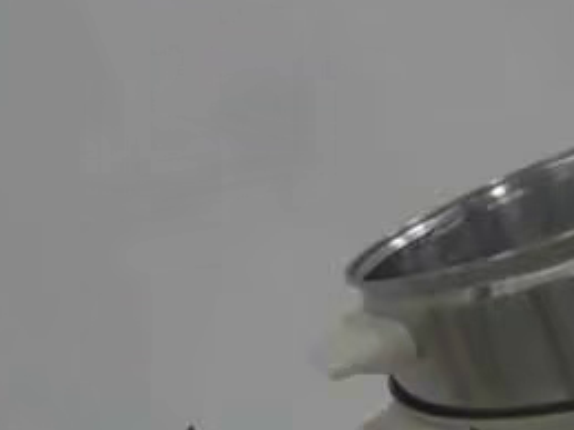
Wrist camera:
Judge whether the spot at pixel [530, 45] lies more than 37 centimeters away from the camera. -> Yep
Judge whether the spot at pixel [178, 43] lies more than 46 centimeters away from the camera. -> Yep
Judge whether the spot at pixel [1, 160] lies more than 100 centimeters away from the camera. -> Nope
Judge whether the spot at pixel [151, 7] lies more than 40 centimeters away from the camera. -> Yep
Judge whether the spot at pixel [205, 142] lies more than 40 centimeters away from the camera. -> Yep
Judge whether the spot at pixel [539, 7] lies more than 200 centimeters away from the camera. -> Nope
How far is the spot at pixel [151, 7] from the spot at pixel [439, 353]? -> Approximately 47.1 centimeters
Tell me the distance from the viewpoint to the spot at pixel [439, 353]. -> Approximately 33.5 centimeters
